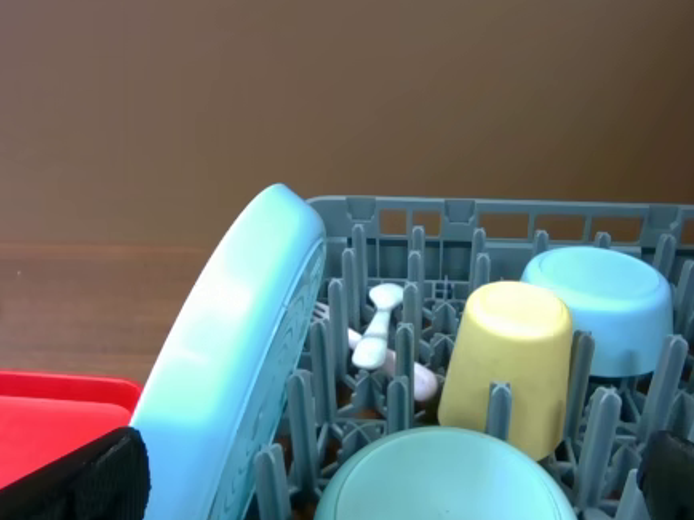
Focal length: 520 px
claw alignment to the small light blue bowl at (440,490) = 1.7 cm right; 8.4 cm down
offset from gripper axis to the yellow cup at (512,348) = 5.8 cm right; 7.4 cm down
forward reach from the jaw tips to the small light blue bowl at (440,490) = 6.8 cm
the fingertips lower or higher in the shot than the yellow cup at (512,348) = lower
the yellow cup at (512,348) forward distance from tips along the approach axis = 14.6 cm
